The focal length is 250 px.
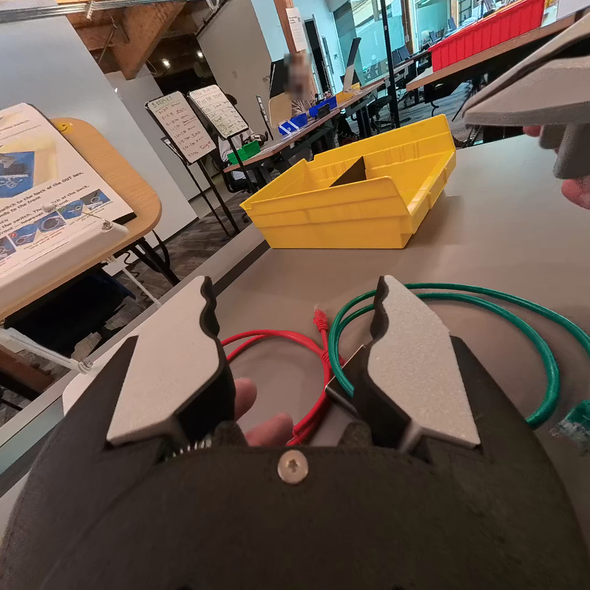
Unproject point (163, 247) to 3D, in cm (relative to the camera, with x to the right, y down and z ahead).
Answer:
(-97.0, -34.9, 183.3)

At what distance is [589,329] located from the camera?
0.573ft

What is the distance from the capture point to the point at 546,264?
0.228 meters

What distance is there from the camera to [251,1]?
495.3 cm

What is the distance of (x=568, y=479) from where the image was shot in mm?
128

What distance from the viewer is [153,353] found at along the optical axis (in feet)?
0.258

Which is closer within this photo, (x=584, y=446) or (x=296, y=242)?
(x=584, y=446)

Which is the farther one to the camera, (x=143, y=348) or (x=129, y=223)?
(x=129, y=223)

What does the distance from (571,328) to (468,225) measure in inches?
7.14

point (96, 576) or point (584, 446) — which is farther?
point (584, 446)

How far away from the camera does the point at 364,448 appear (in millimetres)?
52

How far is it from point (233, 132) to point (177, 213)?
3341mm

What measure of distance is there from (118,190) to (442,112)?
478.9cm

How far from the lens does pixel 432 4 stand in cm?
482.8

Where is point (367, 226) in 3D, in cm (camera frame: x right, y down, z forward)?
(9.7, -9.1, 33.3)

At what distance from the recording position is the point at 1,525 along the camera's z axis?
24.9cm

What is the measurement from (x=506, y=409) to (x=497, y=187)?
415mm

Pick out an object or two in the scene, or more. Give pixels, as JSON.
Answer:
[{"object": "green ethernet cord", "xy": [498, 306]}, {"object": "red ethernet cord", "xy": [277, 338]}]
